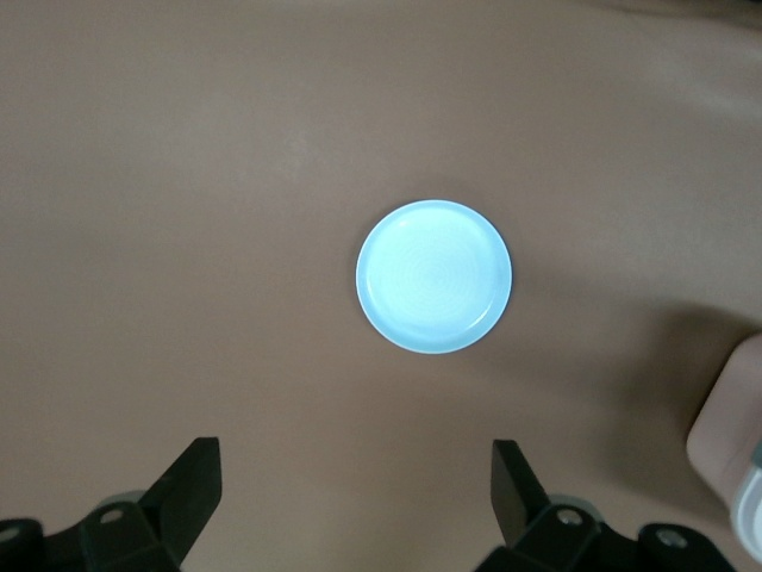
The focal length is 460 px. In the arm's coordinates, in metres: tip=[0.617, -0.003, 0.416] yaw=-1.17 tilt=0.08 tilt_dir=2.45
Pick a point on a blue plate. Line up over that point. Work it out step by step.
Blue plate: pixel (436, 275)
Where the gripper would land: (401, 298)
Offset right in the image ~ 0.043 m
Offset up in the image ~ 0.028 m
Image right, in the arm's axes = (cos(yaw), sin(yaw)) = (cos(-1.17), sin(-1.17)) = (0.390, -0.921)
Image up, in the arm's axes = (-sin(yaw), cos(yaw)) = (0.921, 0.390)
Move = offset right * image right + offset up * image up = 0.043 * (0.390, -0.921) + 0.028 * (0.921, 0.390) = (0.043, -0.029) m
Goal = tip + move = (0.617, -0.003) + (0.043, -0.029) = (0.660, -0.032) m
Length of the move = sqrt(0.043**2 + (-0.029)**2) = 0.052 m
Lined up before moving (within 0.02 m)? 0.052 >= 0.02, so no
